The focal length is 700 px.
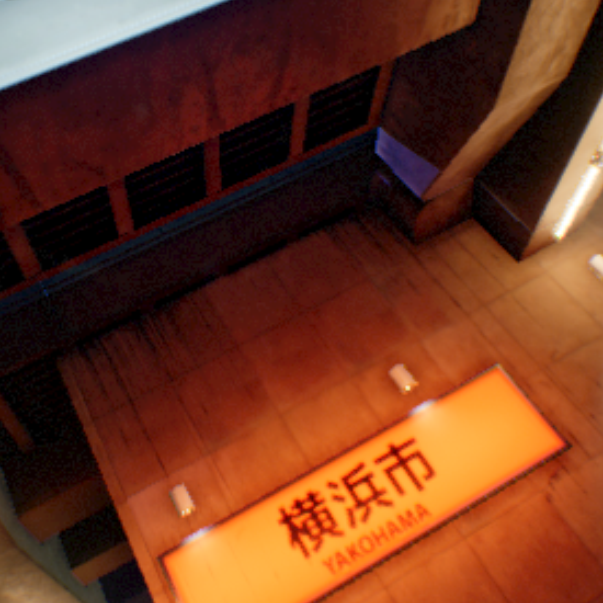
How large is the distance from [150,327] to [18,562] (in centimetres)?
585

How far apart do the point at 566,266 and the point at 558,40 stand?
572cm

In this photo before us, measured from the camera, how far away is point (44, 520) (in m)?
16.4

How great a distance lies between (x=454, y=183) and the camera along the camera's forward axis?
1430 cm

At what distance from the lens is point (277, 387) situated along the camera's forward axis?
1344cm

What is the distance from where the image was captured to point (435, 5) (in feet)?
31.2

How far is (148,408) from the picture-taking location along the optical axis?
514 inches

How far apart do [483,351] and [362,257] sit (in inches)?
111

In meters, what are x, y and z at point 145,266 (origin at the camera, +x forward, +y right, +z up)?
(14.60, -3.33, 0.77)

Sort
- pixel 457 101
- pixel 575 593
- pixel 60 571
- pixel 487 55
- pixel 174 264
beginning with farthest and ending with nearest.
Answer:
pixel 60 571
pixel 174 264
pixel 575 593
pixel 457 101
pixel 487 55

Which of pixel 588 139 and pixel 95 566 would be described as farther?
pixel 95 566

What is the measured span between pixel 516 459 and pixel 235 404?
467cm

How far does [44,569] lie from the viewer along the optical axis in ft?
53.2

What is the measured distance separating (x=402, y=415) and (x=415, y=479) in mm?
1049

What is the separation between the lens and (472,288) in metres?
14.7

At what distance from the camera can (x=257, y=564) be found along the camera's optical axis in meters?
11.8

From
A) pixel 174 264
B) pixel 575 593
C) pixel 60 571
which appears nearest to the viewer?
pixel 575 593

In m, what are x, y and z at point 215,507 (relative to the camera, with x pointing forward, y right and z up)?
(12.36, -1.53, -3.32)

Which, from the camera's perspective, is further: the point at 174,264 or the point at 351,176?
the point at 351,176

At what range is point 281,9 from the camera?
7.94 meters

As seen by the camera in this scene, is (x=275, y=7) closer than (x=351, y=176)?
Yes

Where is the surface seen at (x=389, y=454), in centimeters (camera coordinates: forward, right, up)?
(1279, 132, -242)

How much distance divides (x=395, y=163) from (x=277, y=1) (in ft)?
21.5
